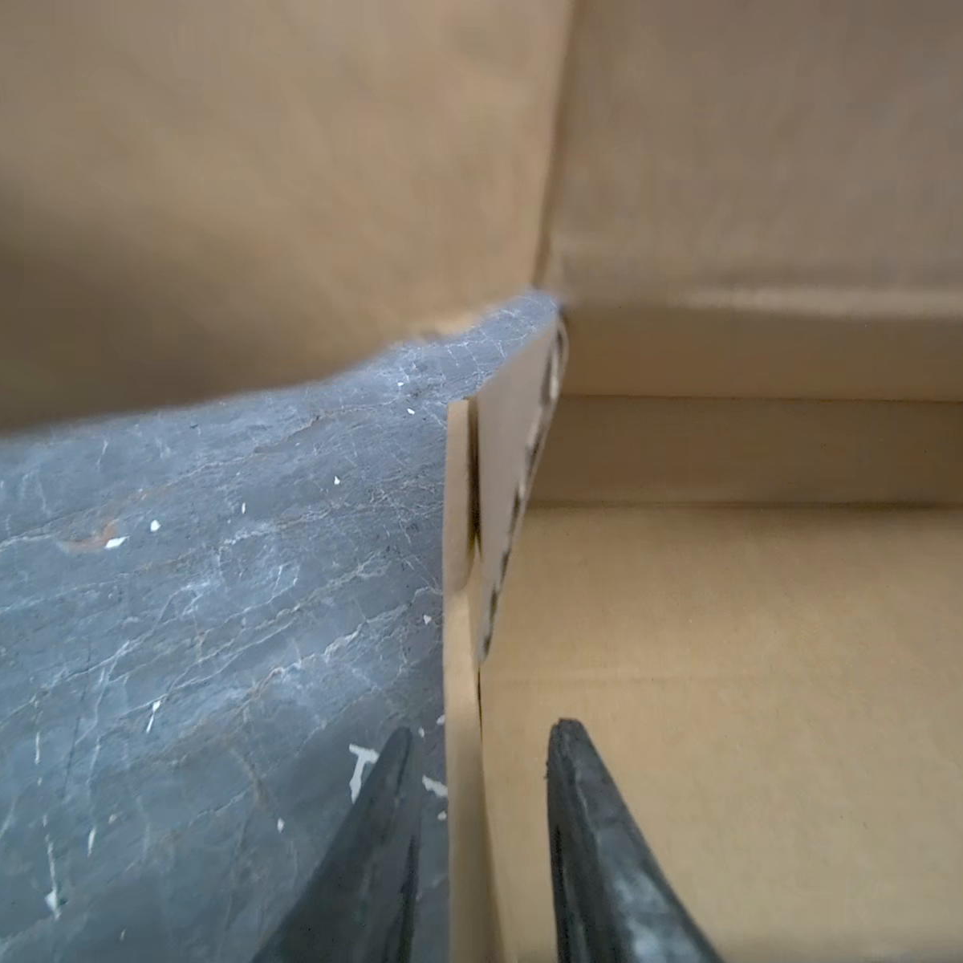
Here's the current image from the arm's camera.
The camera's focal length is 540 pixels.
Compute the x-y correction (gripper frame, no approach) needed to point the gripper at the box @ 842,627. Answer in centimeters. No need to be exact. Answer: Go 14 centimeters to the right and 6 centimeters down.
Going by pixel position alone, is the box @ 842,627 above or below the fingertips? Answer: The box @ 842,627 appears above the fingertips in the image.
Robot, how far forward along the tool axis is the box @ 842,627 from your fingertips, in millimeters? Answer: The box @ 842,627 is 93 millimeters ahead.
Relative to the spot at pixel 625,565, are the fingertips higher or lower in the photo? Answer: In the photo, the fingertips appear lower than the spot at pixel 625,565.
